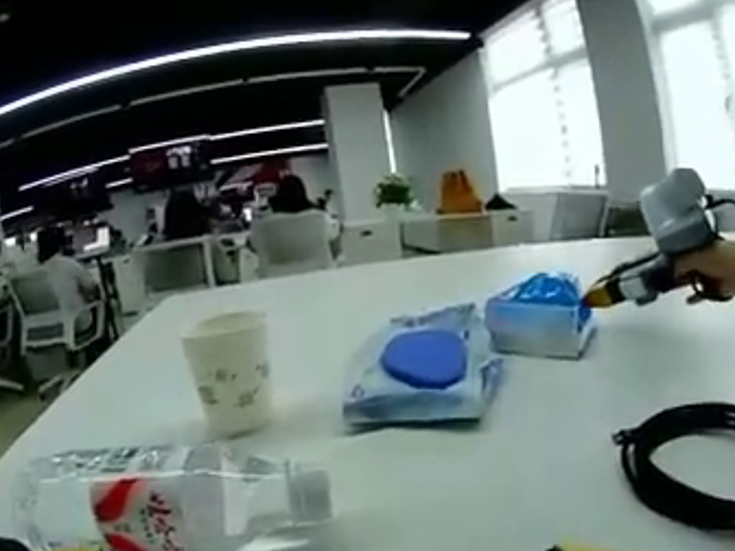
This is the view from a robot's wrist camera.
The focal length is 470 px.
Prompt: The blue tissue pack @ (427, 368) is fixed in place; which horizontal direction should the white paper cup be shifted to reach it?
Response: Right

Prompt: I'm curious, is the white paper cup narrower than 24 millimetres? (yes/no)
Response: No

